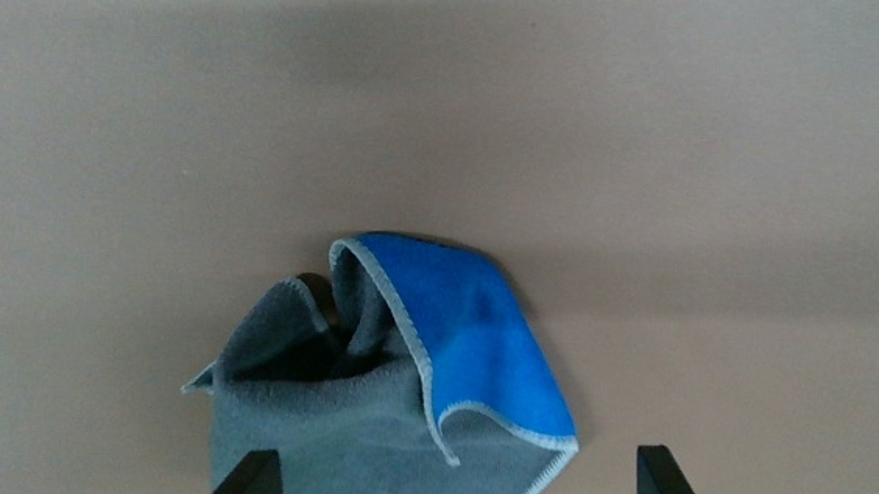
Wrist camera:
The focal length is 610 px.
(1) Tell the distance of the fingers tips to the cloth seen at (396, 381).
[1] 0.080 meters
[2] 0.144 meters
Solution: 1
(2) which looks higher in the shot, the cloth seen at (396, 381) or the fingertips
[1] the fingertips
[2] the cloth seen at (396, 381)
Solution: 2
